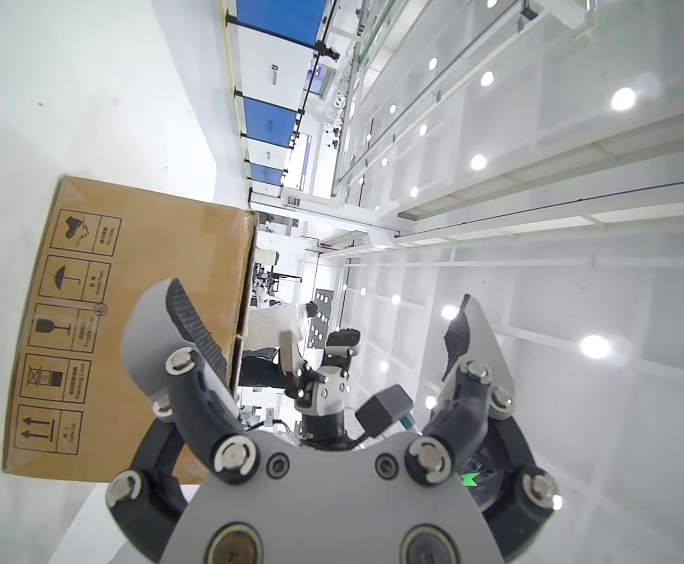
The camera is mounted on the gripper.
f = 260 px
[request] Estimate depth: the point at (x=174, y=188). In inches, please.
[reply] about 18.6 in
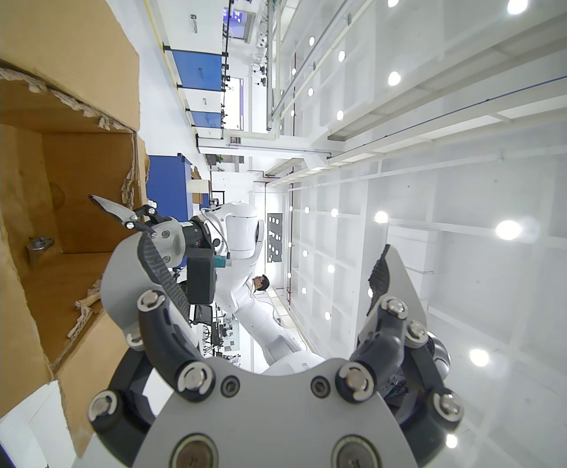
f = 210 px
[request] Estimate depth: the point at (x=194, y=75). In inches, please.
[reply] about 151.2 in
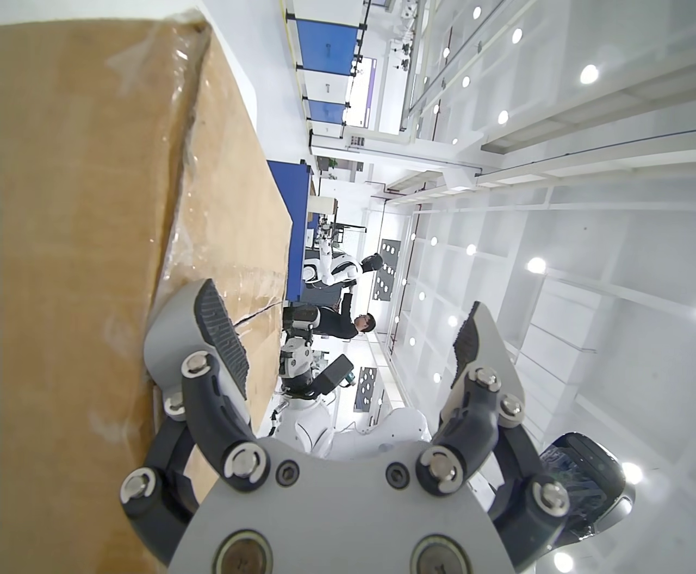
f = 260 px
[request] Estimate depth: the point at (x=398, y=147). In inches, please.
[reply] about 267.6 in
